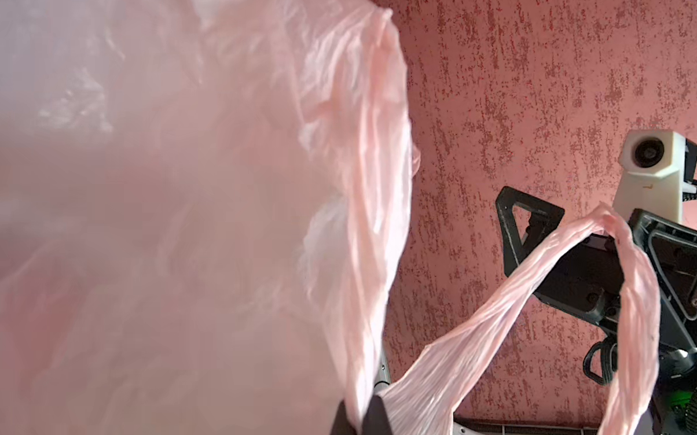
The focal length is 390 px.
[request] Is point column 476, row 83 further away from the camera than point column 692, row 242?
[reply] yes
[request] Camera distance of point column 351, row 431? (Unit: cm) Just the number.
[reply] 8.3
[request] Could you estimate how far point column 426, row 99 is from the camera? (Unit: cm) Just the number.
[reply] 70.0
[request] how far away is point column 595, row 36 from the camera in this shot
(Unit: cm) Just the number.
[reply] 59.5
